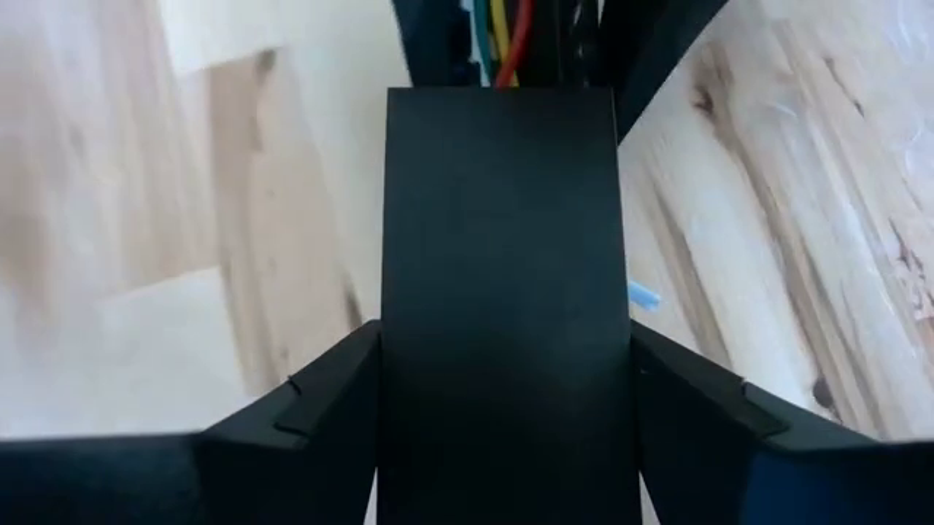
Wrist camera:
> How much lateral travel brings the tool tip in line with the flat black cover at <502, 277>, in cm?
Measured left/right from the fingertips, the flat black cover at <502, 277> sits 0.3 centimetres to the left.
> What's the vertical misalignment between the gripper heading and the flat black cover at <502, 277>, seen in the wrist cam, in cm?
To bring the jaws onto the flat black cover at <502, 277> vertically in the wrist view, the gripper should travel 2.1 centimetres up.
> At what distance from the camera does the flat black cover at <502, 277> appear, in cm?
The range from the camera to the flat black cover at <502, 277> is 9.0 centimetres.
